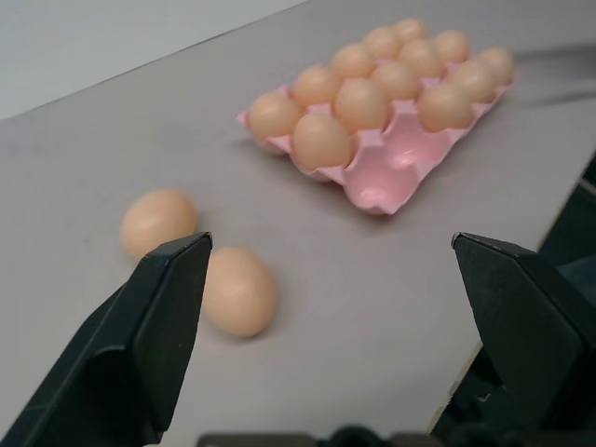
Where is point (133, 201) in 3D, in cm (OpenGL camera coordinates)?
(-10.8, 1.6, -24.1)

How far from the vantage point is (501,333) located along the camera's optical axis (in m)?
0.080

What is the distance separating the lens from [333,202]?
0.824 feet

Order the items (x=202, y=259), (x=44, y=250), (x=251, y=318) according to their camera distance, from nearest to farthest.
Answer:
(x=202, y=259), (x=251, y=318), (x=44, y=250)

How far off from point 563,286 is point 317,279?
14.8cm

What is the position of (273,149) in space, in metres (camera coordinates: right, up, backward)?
(-0.017, 0.054, -0.258)

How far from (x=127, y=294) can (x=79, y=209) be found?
0.200 m

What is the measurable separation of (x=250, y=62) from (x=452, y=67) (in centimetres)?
18.9

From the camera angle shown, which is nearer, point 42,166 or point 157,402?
point 157,402

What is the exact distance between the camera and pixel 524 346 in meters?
0.072

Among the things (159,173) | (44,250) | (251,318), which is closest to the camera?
(251,318)

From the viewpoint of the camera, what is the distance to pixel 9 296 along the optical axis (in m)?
0.195

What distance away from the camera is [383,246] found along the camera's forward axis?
22.9cm

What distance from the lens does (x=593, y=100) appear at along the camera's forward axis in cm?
34.9

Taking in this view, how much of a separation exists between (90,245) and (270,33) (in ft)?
1.013

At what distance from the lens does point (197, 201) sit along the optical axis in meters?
0.245

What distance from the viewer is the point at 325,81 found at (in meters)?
0.269

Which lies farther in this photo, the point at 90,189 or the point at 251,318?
the point at 90,189

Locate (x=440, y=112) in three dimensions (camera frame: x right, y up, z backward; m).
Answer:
(0.099, 0.080, -0.255)

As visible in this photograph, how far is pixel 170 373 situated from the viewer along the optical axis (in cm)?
7.3

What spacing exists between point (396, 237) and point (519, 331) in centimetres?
16.1

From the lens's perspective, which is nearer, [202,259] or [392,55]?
[202,259]

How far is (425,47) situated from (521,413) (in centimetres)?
30.7
